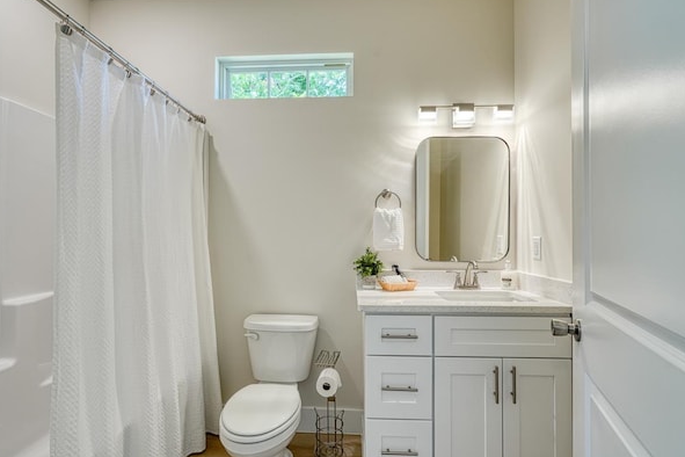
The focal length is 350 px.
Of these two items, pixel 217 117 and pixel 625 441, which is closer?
pixel 625 441

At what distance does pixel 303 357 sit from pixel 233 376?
0.55 meters

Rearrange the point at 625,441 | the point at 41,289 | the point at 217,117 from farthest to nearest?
the point at 217,117
the point at 41,289
the point at 625,441

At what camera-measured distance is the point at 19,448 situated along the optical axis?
1.61 meters

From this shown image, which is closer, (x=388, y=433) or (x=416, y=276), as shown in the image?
(x=388, y=433)

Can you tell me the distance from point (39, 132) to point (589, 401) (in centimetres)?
249

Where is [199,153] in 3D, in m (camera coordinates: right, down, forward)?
(-0.84, -0.44, 2.06)

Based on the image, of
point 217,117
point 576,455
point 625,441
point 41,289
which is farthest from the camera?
point 217,117

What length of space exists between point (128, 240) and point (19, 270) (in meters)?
0.76

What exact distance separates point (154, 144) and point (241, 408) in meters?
1.27

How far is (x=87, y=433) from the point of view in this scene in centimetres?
122

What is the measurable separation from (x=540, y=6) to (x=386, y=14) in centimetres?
84

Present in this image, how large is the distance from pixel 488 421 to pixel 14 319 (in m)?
2.25

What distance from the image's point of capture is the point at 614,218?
2.15ft

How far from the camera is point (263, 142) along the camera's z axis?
2.19 m

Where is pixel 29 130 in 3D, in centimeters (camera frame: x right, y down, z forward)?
(-157, -49, 172)

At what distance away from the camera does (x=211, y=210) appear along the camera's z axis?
2195mm

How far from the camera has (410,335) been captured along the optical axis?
60.1 inches

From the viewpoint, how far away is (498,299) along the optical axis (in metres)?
1.93

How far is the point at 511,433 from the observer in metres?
1.50

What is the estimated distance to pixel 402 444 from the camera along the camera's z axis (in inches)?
59.2

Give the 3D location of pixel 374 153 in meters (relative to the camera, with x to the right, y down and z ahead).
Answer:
(0.20, -0.46, 2.16)

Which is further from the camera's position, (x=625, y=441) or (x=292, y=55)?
(x=292, y=55)
